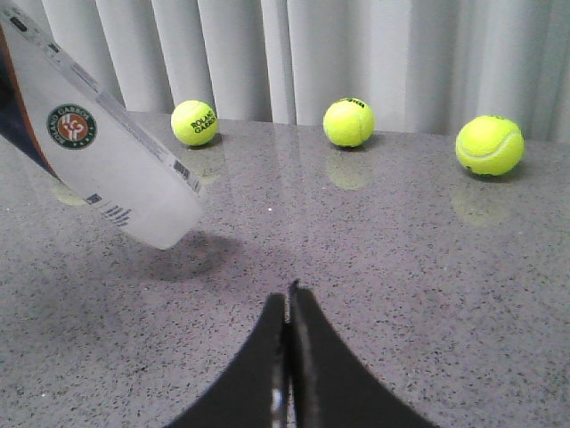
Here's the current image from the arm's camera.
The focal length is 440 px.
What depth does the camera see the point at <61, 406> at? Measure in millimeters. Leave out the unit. 282
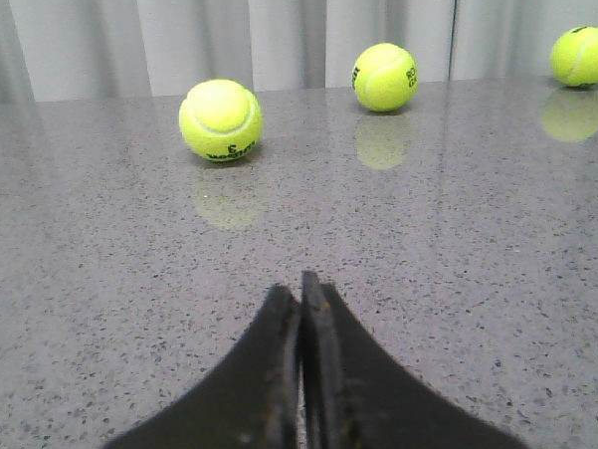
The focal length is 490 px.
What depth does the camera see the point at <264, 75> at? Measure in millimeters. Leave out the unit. 640
